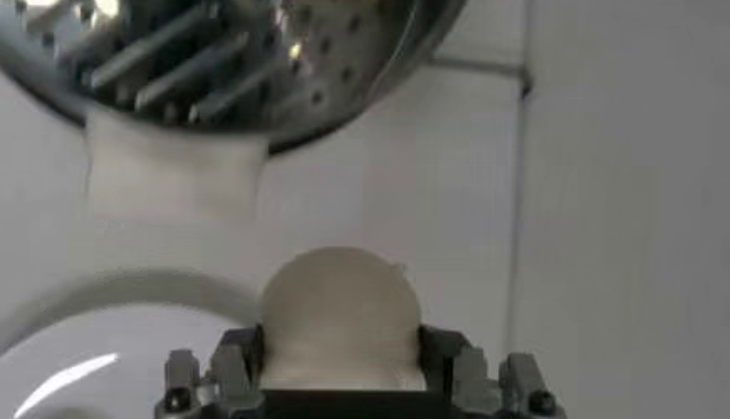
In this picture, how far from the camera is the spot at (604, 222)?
58.4 centimetres.
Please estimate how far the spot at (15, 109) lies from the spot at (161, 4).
18.4 centimetres.
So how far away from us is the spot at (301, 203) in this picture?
49.4 centimetres.
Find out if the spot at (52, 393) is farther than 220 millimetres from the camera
Yes.
